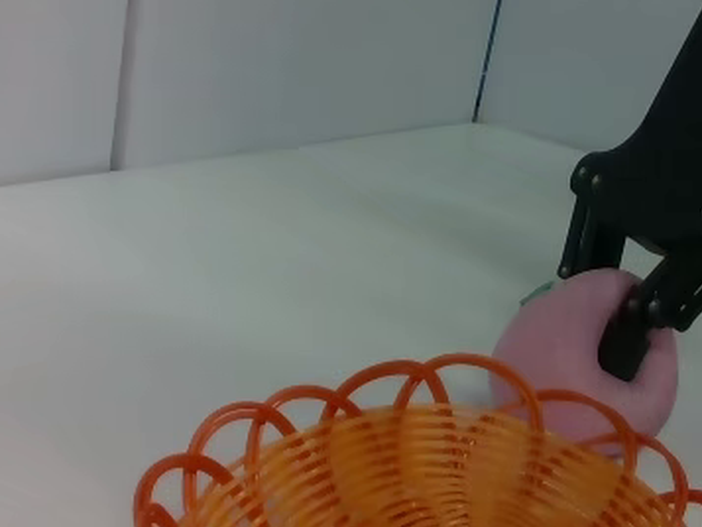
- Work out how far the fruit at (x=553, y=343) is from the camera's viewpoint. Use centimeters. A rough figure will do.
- 38 centimeters
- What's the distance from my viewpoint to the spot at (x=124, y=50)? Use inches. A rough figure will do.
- 23 inches
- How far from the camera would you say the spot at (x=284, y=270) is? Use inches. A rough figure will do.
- 21 inches
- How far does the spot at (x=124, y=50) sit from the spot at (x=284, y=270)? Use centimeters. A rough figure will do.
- 15 centimeters
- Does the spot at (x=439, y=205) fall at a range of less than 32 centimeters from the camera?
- No
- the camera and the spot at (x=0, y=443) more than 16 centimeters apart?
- Yes
